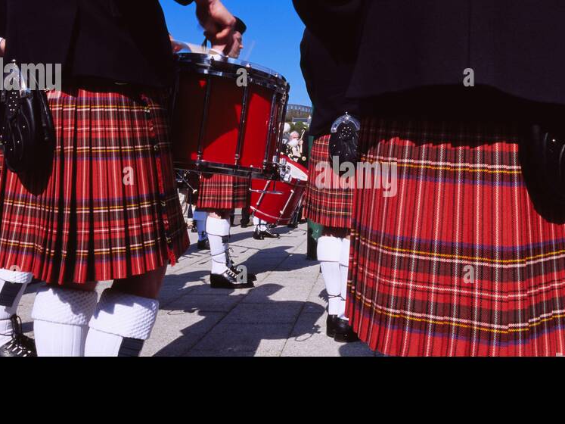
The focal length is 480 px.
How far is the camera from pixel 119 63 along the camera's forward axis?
1669 millimetres

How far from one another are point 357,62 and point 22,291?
191cm

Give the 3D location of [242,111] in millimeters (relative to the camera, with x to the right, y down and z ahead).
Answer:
(-196, -514, 2545)

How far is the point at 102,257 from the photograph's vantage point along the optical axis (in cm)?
168

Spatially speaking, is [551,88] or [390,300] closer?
[551,88]

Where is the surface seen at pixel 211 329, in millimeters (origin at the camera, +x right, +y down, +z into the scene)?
(-449, 767, 3264)

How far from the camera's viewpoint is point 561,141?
1.05m

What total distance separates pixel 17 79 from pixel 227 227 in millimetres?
3249

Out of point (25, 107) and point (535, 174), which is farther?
point (25, 107)

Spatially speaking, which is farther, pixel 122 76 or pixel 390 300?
pixel 122 76

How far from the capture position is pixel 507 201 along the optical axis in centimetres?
109

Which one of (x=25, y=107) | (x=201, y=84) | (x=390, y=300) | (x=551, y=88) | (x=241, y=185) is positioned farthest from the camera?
(x=241, y=185)

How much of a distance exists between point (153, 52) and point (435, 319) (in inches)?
52.0

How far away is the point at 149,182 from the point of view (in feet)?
5.74

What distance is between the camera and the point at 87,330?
1844 millimetres

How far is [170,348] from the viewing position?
9.36ft

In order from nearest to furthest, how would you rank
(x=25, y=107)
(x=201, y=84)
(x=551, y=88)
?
(x=551, y=88) → (x=25, y=107) → (x=201, y=84)

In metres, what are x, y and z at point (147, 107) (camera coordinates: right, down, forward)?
(-0.46, -0.36, 1.79)

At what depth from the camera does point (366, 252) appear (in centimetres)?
131

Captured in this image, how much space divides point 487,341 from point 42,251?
1.41 metres

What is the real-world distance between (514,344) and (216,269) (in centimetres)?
387

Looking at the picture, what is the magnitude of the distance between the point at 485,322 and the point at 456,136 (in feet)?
1.49

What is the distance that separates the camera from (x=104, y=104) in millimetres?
1703
